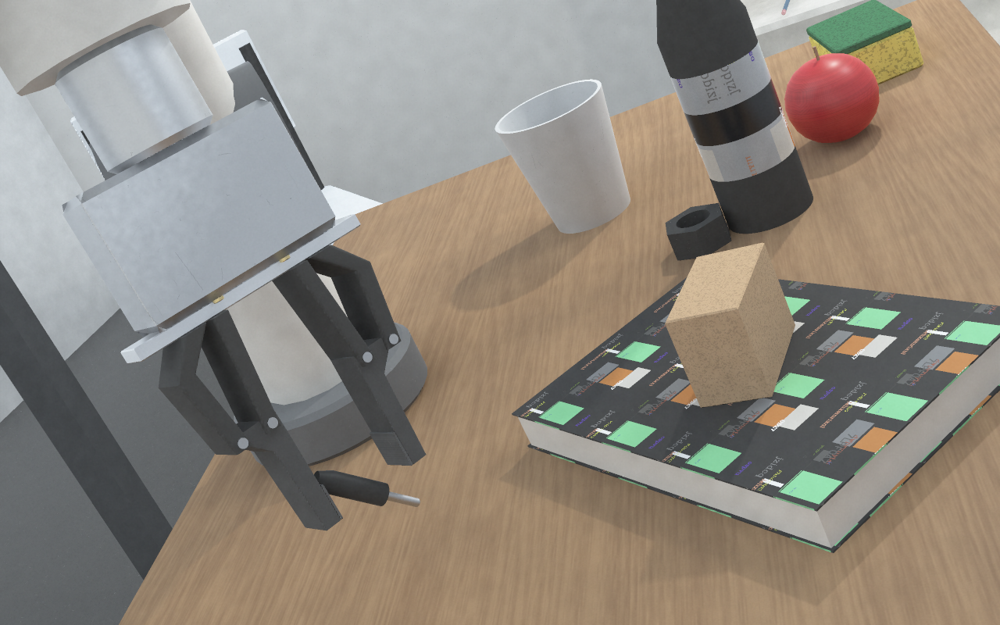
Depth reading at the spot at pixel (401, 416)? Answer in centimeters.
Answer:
55.8 cm
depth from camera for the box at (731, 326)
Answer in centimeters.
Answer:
60.8 cm
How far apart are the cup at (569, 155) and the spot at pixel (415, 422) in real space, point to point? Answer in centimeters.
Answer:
25.3 cm
